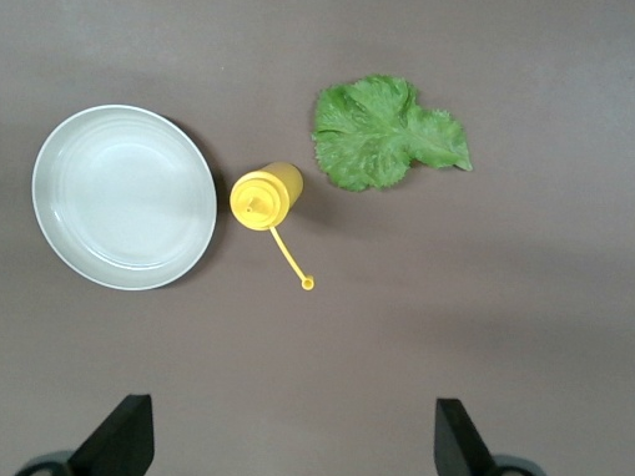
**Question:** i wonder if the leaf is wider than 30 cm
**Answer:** nope

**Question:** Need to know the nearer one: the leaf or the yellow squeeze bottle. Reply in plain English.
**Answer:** Should be the yellow squeeze bottle.

